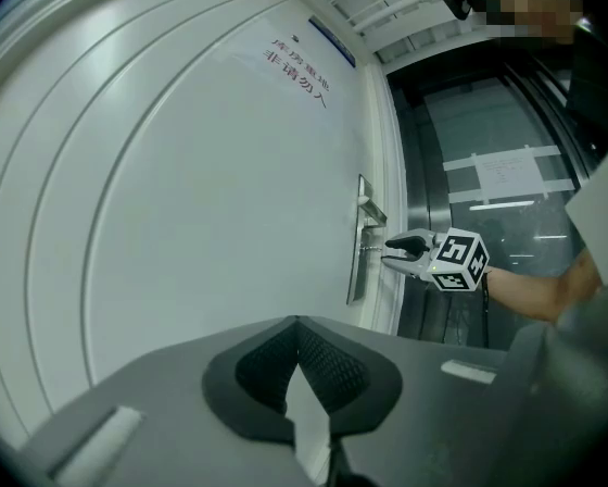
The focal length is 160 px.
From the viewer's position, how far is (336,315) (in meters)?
0.332

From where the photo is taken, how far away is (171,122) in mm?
125

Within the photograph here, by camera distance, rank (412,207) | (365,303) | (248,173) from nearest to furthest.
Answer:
1. (248,173)
2. (365,303)
3. (412,207)

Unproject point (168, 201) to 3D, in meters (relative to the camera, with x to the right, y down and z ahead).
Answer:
(-0.140, -0.043, 0.136)

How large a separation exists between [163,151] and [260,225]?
0.480 ft

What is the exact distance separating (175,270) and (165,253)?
20 mm

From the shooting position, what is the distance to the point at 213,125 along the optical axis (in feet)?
0.527

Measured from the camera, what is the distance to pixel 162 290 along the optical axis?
13.2 cm

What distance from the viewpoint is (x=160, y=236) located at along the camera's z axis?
5.19 inches

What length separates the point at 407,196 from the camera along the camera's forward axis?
2.147ft

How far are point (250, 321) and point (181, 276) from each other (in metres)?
0.106

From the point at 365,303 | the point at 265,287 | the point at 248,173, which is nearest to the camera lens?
the point at 248,173

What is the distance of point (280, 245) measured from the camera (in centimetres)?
23.6

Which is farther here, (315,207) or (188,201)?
(315,207)

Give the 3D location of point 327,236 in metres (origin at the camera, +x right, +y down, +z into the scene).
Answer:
(0.045, -0.013, 0.310)

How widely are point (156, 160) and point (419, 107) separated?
1.326 metres

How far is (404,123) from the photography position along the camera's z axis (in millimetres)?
699

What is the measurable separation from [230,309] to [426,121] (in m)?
1.254

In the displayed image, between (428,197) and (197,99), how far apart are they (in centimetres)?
91.3

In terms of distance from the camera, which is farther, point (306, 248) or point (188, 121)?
point (306, 248)

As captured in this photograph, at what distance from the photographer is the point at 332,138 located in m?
0.328

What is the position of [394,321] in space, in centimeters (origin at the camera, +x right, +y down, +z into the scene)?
(28.2, 24.1, 44.9)
